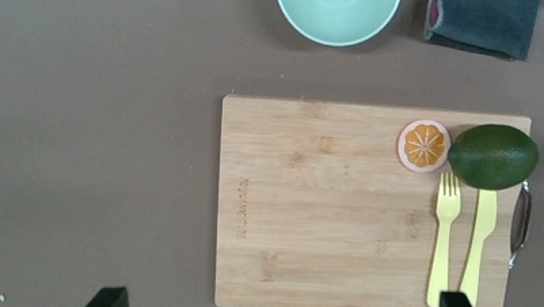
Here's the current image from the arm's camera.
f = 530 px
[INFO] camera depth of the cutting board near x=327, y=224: 58 centimetres
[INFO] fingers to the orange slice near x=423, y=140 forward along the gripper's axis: 39 centimetres
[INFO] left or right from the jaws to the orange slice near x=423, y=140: right
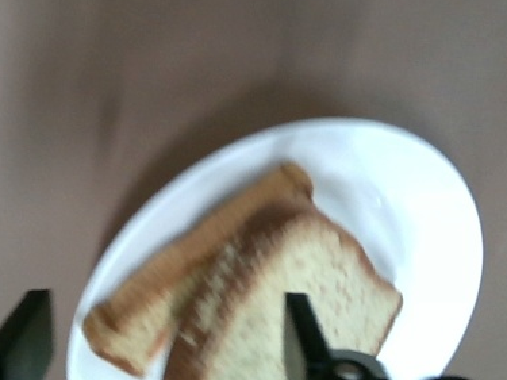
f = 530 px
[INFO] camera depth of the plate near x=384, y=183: 26 centimetres
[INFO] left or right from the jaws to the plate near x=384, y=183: right
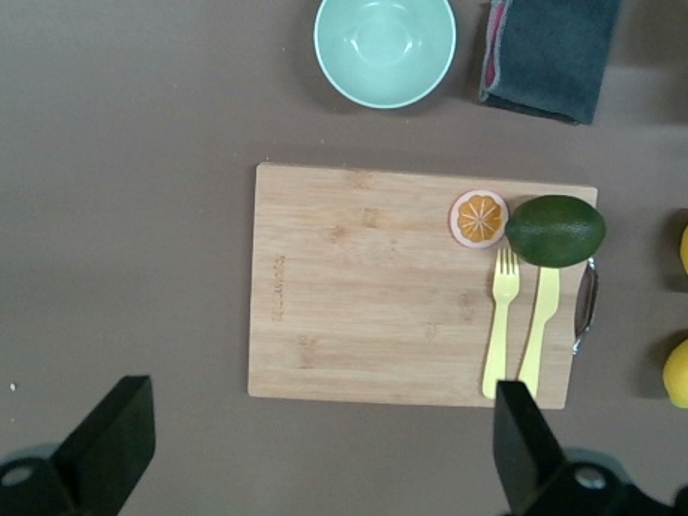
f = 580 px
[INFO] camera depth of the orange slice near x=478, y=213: 56 centimetres
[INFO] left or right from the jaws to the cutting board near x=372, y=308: right
